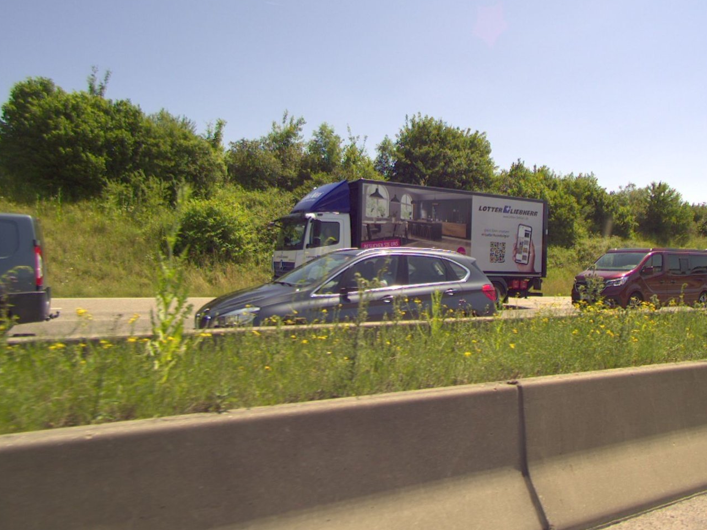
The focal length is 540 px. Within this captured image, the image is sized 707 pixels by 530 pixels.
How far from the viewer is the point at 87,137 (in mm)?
27332

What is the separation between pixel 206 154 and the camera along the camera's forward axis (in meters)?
30.0

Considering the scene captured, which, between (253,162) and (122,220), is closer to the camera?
(122,220)

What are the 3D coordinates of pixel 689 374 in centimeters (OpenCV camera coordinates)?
(249, 78, 384)

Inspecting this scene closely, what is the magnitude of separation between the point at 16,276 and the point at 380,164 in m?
30.0

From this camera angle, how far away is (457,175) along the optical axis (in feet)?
120

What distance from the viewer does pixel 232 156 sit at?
3313cm

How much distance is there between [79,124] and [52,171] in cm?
280

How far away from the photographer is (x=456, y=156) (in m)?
35.9

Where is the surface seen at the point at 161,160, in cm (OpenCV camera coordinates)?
(-991, -522, 2894)

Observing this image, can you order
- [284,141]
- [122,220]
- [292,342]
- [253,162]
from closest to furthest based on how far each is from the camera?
[292,342] → [122,220] → [253,162] → [284,141]

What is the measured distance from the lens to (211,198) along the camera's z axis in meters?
26.1

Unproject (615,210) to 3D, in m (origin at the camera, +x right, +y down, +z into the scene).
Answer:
(22.14, -4.43, 44.16)

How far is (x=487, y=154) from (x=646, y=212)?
65.6ft

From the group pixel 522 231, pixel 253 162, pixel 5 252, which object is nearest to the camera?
pixel 5 252

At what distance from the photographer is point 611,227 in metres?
43.7

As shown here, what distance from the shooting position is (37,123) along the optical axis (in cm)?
2685

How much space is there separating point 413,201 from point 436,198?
0.78m

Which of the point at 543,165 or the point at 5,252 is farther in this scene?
the point at 543,165

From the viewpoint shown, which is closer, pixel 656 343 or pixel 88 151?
pixel 656 343

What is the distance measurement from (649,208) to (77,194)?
1771 inches

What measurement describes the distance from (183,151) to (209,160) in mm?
1523

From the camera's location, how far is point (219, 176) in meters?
32.3
